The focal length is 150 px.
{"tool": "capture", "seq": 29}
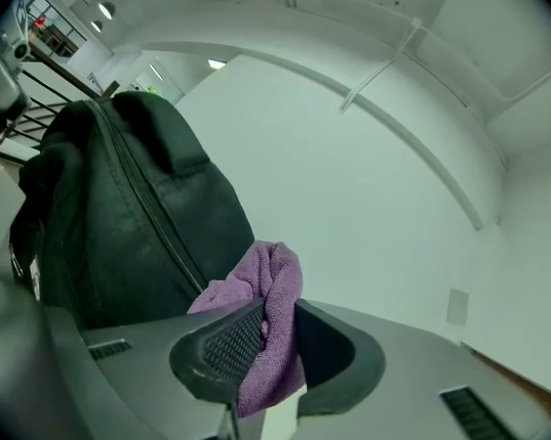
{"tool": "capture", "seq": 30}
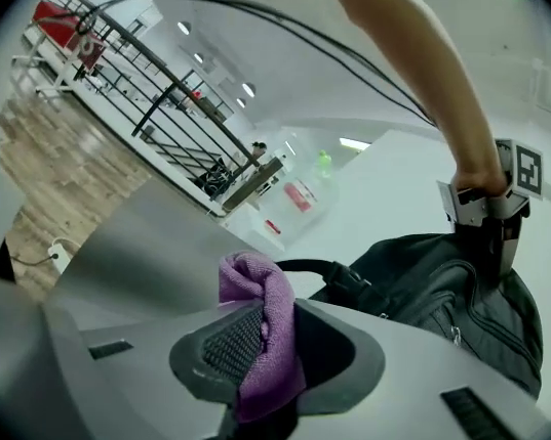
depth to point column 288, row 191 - 31.8 inches
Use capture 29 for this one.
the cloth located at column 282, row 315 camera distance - 3.5 inches
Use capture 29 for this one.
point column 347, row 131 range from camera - 28.8 inches
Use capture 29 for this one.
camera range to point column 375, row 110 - 27.6 inches
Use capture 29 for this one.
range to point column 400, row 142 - 27.3 inches
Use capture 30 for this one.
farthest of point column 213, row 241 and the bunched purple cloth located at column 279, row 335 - point column 213, row 241
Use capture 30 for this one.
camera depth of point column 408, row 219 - 23.8 inches
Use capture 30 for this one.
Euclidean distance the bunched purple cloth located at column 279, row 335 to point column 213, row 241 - 19.9 inches
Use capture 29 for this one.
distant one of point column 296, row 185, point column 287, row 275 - point column 296, row 185
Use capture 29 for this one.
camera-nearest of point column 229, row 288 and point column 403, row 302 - point column 229, row 288
